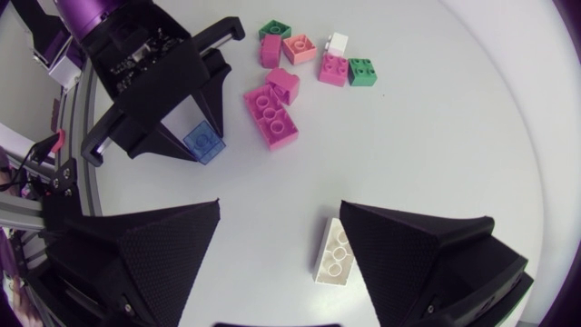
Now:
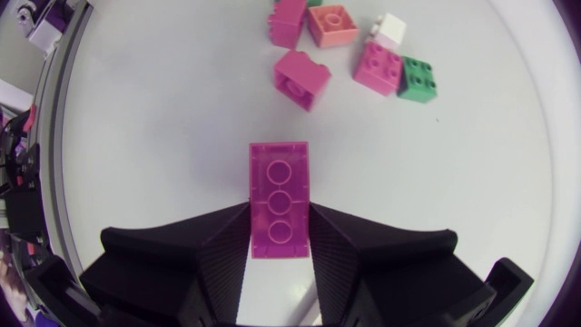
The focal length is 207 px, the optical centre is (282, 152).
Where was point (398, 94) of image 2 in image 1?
[350, 83]
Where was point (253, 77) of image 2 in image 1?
[254, 89]
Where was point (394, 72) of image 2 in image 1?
[343, 69]
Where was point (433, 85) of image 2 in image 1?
[373, 72]
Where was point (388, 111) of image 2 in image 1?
[345, 95]
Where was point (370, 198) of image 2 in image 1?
[344, 150]
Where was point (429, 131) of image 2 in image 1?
[378, 103]
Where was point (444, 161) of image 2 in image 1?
[395, 121]
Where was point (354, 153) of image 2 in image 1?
[326, 124]
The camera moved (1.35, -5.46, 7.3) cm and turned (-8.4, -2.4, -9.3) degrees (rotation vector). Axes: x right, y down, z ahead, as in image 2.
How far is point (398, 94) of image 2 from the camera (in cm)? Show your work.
Match in image 1: (350, 83)
Lens distortion: too large to triangulate
Depth ≈ 14.5 cm
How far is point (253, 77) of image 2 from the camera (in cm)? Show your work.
Match in image 1: (254, 89)
Lens distortion: small
Without the rotation = (254, 89) rotated by (8.4, 2.4, 9.3) degrees = (275, 51)
Parallax in y = 51 - 77 = -26 px
Pixels from centre = 51 - 152 = -101 px
Depth = (focal length * move down - pixels from centre * move ahead) / parallax = (207 * (-5.46) - (-101) * 7.3) / (-26) = (-1130.22 - (-737.3)) / (-26) = -392.92 / (-26) = 15.1 cm
